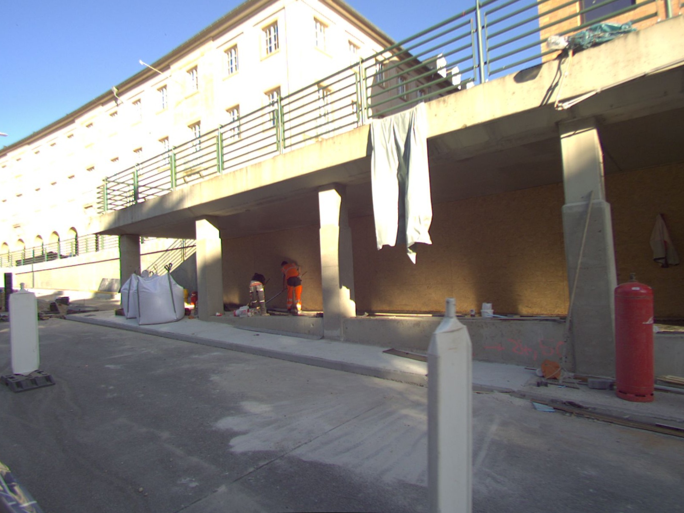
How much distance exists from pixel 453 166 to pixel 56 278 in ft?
94.7

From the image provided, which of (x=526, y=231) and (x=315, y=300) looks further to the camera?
(x=315, y=300)

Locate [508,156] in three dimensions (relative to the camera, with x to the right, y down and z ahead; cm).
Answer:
(274, -160, 710)

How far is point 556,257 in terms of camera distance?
30.0 feet

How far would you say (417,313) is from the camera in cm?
1119

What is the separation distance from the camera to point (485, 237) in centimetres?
1008

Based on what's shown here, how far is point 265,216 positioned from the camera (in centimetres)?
1140

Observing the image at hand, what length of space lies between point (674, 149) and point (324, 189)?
589 cm

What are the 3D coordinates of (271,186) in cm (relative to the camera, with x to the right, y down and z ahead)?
(-135, -131, 814)

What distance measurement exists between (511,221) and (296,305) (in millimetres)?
6644

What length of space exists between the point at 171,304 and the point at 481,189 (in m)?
7.72

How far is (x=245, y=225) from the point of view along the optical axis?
12.7 metres

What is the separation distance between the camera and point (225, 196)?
9.07 meters

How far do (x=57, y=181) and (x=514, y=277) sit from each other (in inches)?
1671

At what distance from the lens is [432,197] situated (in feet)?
19.8

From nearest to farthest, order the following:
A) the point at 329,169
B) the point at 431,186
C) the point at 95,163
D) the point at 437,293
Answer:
the point at 431,186 → the point at 329,169 → the point at 437,293 → the point at 95,163

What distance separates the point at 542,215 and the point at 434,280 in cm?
292

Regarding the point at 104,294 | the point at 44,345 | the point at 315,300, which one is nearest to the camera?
the point at 44,345

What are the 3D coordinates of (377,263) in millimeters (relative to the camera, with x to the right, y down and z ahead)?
(977, 199, 11816)

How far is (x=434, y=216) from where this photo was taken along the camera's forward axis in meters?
6.03

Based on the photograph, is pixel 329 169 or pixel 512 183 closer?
pixel 329 169

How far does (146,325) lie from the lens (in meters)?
10.1

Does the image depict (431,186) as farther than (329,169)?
No
